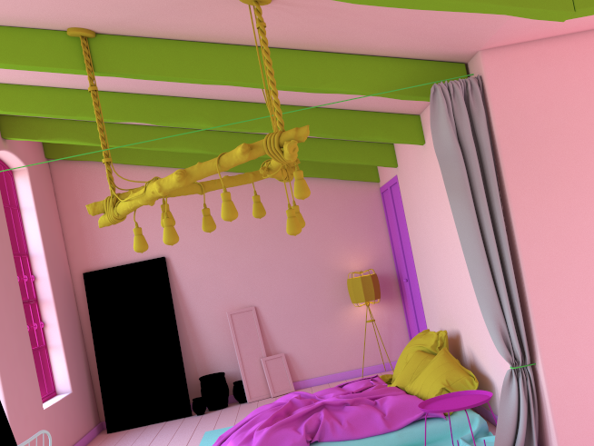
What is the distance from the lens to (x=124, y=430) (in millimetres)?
10778

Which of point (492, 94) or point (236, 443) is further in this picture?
point (236, 443)

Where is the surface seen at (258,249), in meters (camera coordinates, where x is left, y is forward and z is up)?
(0.54, 11.39, -0.37)

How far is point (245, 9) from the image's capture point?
4977mm

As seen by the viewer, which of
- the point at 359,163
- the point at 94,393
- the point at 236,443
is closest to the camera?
the point at 236,443

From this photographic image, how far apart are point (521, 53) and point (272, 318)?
6.65 metres

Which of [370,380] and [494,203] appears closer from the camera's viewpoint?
[494,203]

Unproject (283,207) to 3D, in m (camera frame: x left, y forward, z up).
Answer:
(0.18, 11.43, 0.22)

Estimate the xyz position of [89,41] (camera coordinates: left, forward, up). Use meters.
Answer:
(1.45, 5.75, 1.27)

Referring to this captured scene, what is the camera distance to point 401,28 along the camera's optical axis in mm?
5115

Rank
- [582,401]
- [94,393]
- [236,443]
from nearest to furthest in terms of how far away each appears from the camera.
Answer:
[582,401] < [236,443] < [94,393]

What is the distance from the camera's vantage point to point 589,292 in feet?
17.7

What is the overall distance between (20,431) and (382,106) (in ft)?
15.8

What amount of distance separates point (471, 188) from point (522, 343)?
114 centimetres

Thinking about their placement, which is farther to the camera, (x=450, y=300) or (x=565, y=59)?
(x=450, y=300)

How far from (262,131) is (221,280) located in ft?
13.2

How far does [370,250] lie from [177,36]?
20.5ft

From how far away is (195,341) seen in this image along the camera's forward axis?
445 inches

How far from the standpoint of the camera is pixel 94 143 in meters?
9.55

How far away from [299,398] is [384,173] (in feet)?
13.2

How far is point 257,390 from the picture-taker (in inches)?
435

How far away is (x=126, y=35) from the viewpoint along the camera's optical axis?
5.77m

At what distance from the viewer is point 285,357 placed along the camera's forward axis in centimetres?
1132
